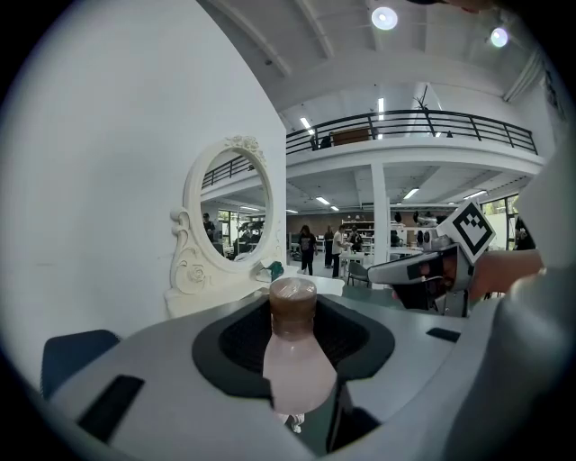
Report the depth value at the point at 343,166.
92.9 in
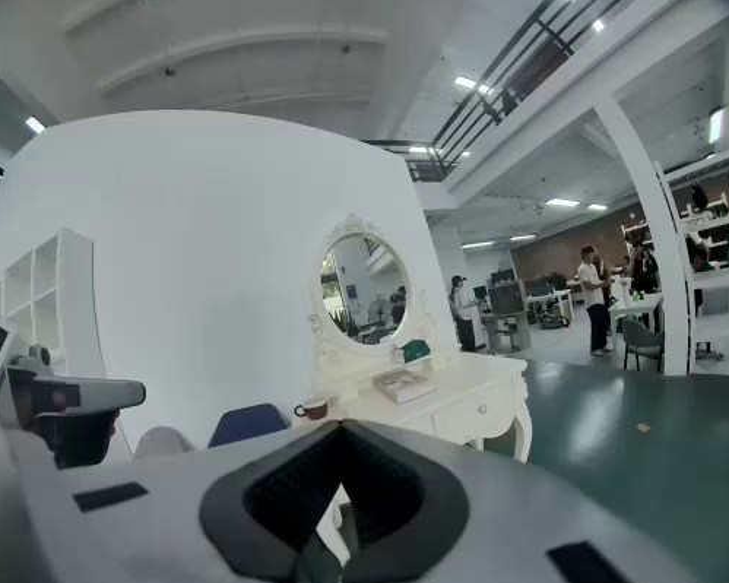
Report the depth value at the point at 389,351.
41.3 in
